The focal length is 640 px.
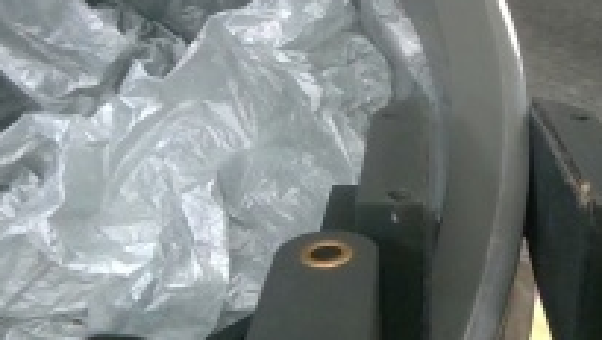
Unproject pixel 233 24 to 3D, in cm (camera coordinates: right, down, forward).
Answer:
(-1.6, -3.7, 16.4)

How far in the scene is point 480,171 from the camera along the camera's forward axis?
0.09m

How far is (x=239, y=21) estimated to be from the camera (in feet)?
0.54

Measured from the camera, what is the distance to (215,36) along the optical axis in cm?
16.5

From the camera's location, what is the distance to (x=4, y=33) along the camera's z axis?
8.27 inches

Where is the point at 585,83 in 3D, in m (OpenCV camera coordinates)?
(0.601, -0.181, 1.264)

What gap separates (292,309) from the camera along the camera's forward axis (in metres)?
0.06

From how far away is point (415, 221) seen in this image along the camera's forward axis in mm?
75

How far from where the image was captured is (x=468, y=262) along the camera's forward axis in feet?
0.29

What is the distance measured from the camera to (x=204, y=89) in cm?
16.6

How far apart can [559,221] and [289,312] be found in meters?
0.04

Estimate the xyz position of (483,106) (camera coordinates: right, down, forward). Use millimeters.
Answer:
(30, -10, 103)

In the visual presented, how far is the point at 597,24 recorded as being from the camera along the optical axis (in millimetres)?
1359
